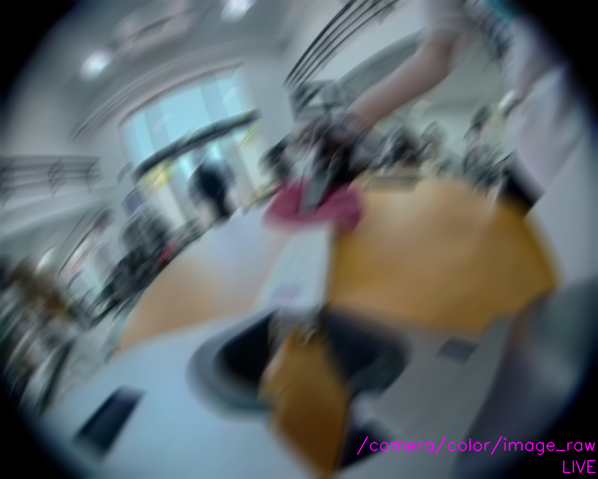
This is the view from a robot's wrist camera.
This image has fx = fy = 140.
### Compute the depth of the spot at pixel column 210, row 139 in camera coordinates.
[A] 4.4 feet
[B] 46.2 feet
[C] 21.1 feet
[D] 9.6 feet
[D] 9.6 feet

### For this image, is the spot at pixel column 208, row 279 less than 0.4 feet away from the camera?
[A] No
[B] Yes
[A] No

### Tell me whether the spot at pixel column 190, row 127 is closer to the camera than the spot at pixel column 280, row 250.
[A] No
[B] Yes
[A] No

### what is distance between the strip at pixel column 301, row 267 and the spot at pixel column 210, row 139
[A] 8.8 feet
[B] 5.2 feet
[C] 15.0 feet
[C] 15.0 feet

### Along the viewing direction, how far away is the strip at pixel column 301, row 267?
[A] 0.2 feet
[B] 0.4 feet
[B] 0.4 feet

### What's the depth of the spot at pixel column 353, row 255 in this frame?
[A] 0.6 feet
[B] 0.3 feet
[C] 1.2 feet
[A] 0.6 feet

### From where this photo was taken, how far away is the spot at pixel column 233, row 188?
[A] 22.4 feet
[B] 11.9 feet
[B] 11.9 feet

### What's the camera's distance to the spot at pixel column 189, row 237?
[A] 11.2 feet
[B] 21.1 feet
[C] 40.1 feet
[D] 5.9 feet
[A] 11.2 feet

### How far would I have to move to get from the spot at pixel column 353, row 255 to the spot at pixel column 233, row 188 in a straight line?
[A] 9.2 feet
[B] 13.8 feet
[B] 13.8 feet

